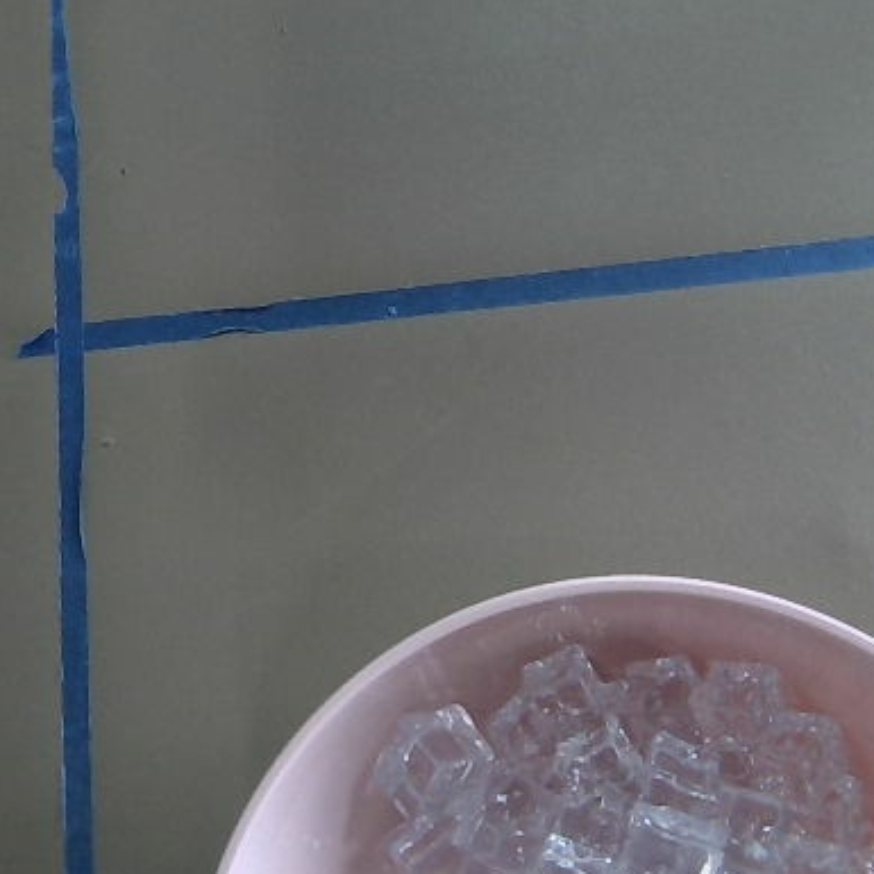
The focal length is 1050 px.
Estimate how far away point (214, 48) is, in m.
0.373
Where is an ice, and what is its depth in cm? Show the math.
Pixel: (437, 761)
Endpoints: (403, 718), (462, 809)
Size in pixels = √((462 − 403)² + (809 − 718)²) = 108 px
Actual size ≈ 3.0 cm
Distance = focal length × actual size ÷ size in pixels = 1050 × 3.0 ÷ 108 = 29.2 cm
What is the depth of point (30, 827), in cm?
34.8
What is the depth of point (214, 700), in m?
0.345
